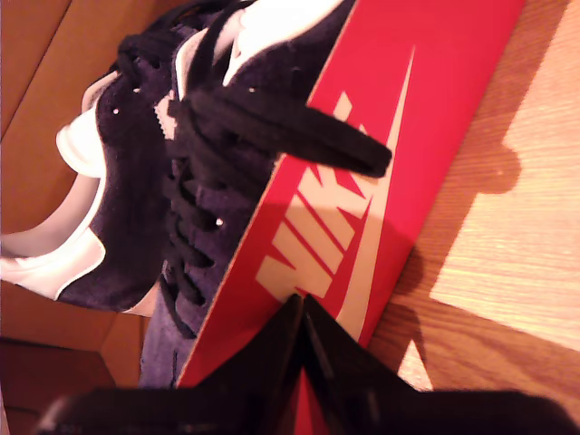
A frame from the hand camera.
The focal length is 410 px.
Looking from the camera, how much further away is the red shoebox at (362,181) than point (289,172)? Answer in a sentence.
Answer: That's about 0.022 m.
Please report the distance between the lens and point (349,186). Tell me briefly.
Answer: 0.131 m, roughly.
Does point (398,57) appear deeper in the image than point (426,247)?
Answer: No.
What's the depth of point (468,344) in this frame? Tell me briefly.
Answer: Maybe 0.148 m.
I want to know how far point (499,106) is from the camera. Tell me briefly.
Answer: 0.170 m.
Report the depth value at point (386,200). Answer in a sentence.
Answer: The depth is 0.148 m.
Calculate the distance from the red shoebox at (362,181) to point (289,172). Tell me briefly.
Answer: 0.032 m or so.
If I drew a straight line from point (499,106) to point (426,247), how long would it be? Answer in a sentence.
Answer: My estimate is 0.065 m.
